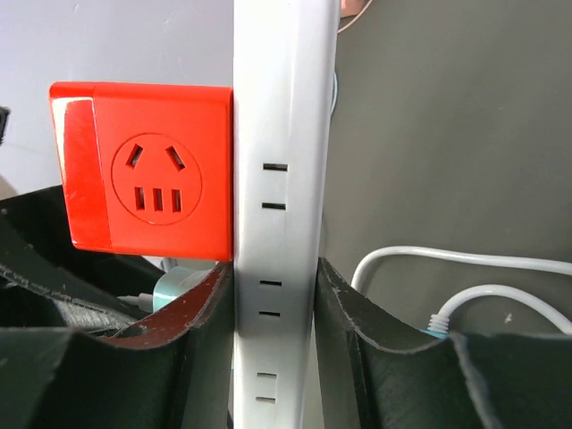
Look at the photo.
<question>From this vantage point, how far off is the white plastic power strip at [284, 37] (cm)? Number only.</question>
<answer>9.9</answer>
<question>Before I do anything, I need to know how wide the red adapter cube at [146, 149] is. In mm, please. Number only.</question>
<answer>58</answer>
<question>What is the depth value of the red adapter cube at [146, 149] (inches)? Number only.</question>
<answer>4.5</answer>
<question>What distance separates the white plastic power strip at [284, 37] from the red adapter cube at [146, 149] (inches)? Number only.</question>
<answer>2.2</answer>
